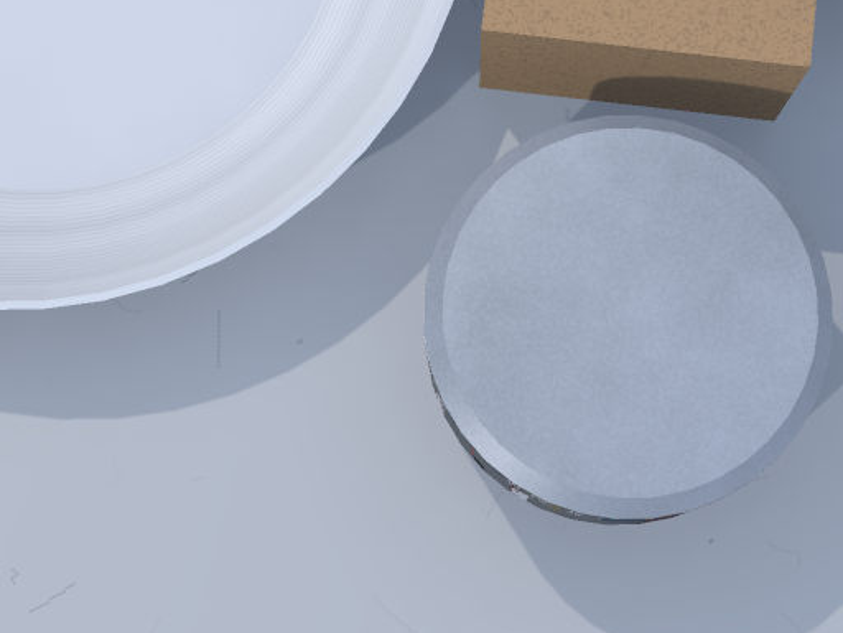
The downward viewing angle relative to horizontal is 80 degrees.
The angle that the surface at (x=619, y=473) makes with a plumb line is 90 degrees.
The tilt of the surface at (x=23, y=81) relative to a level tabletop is 0 degrees.
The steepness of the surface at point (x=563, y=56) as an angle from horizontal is 90 degrees.
